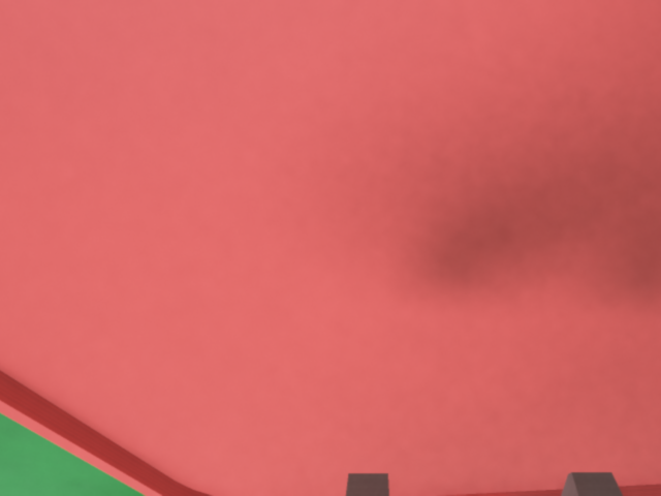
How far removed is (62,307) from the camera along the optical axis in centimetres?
17.5

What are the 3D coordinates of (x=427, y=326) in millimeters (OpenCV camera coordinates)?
(22, 18, 171)

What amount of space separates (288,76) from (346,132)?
1.4 centimetres

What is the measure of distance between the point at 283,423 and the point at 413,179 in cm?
11.8

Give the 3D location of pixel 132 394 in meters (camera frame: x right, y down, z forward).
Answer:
(-0.057, 0.042, 0.214)

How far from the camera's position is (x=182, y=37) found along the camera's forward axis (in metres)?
0.108

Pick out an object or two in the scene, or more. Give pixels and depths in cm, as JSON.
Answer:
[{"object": "tray", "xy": [353, 238], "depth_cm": 14.5}]

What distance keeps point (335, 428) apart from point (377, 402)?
2.4 cm

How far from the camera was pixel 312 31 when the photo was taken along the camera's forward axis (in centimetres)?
10.6

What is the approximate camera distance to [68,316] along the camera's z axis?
179 mm

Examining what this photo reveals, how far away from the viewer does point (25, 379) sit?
21.1cm

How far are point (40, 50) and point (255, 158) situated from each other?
0.037 m

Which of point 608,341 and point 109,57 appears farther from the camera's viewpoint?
point 608,341

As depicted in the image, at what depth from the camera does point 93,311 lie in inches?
6.93

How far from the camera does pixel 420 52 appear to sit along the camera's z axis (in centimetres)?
10.7

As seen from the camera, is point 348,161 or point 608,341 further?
point 608,341

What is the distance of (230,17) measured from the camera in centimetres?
10.4
